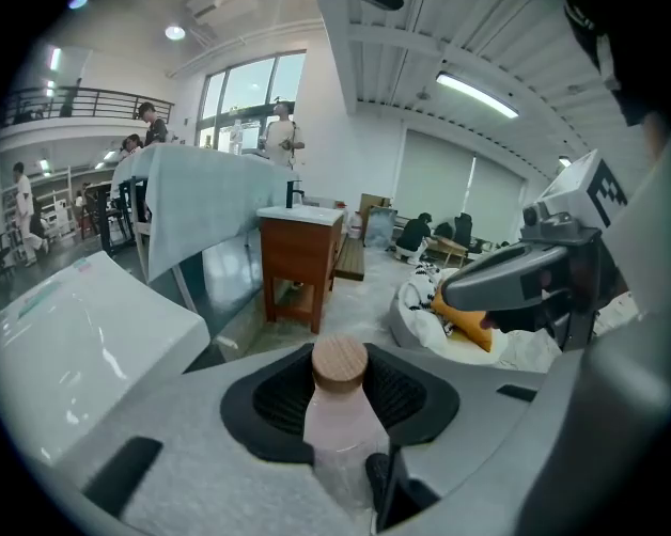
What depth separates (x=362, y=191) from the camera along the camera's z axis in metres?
3.118

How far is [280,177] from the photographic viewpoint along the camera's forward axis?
990mm

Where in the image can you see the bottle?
(339, 406)

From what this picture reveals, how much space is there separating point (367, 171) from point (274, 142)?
196.2 centimetres

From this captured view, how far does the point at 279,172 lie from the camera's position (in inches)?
37.64

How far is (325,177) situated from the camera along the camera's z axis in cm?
306.7

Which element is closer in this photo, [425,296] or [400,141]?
[425,296]

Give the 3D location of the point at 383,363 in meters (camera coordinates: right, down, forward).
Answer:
(0.024, 0.049, 0.074)

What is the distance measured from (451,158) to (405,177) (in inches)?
46.44

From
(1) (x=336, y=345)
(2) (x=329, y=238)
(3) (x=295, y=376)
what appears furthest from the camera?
(2) (x=329, y=238)

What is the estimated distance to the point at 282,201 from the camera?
1109mm

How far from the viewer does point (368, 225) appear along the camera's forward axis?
2.969 metres

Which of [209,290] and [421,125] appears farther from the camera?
[421,125]

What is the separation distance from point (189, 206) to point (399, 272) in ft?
7.456

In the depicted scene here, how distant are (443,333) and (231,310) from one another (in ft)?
3.870

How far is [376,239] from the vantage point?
9.975 feet

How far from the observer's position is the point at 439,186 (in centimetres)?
288.6

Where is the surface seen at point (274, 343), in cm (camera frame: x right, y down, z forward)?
(-39.2, 48.5, 94.0)
